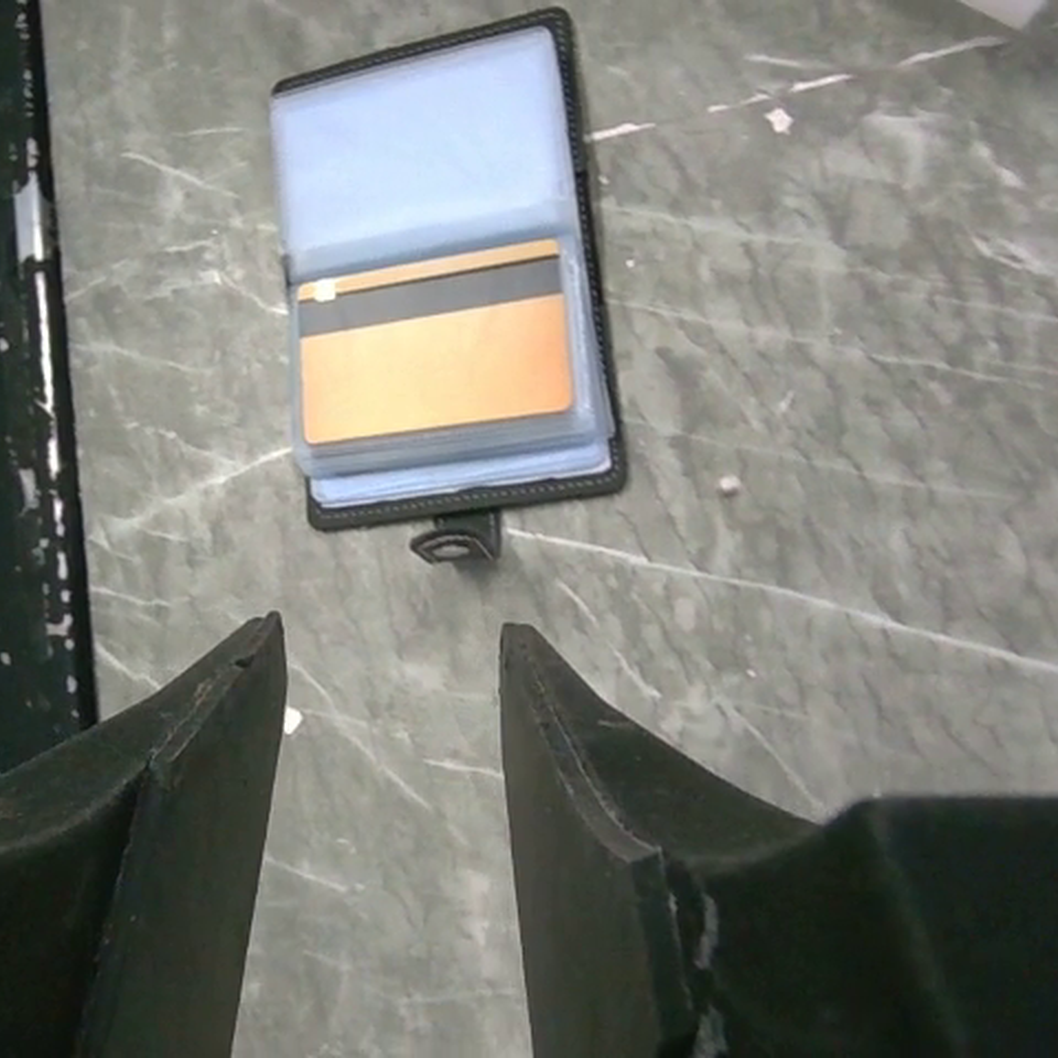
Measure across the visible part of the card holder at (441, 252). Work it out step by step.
Physical size ≈ 9.9 cm
Edges: (293, 311), (601, 273)
Apparent size = √((601 − 293)² + (311 − 273)²) = 310 px
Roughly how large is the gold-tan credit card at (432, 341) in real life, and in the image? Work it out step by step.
Physical size ≈ 8.5 cm
Edges: (300, 359), (564, 325)
Apparent size = √((564 − 300)² + (359 − 325)²) = 266 px
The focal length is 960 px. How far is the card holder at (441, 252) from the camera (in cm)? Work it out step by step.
Distance = focal length × physical size ÷ apparent size = 960 × 9.9 ÷ 310 = 30.7 cm
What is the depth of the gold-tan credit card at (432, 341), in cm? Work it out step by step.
Distance = focal length × physical size ÷ apparent size = 960 × 8.5 ÷ 266 = 30.7 cm
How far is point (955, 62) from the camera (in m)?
0.275
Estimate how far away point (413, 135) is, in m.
0.304
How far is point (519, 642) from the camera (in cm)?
13.2
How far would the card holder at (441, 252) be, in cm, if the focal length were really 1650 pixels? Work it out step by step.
Distance = focal length × physical size ÷ apparent size = 1650 × 9.9 ÷ 310 = 52.7 cm
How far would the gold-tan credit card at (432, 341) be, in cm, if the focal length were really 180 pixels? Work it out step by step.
Distance = focal length × physical size ÷ apparent size = 180 × 8.5 ÷ 266 = 5.8 cm
